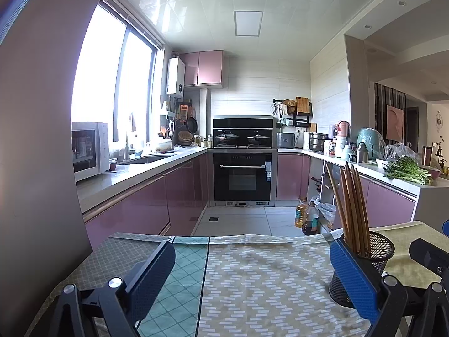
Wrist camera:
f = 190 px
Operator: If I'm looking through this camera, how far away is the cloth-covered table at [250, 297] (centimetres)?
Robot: approximately 25.8 cm
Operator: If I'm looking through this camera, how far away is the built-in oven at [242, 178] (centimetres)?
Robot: approximately 245.1 cm
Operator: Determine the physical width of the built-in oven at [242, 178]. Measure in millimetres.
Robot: approximately 834 mm
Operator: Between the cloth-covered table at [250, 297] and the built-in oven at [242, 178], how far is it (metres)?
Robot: approximately 2.213 m
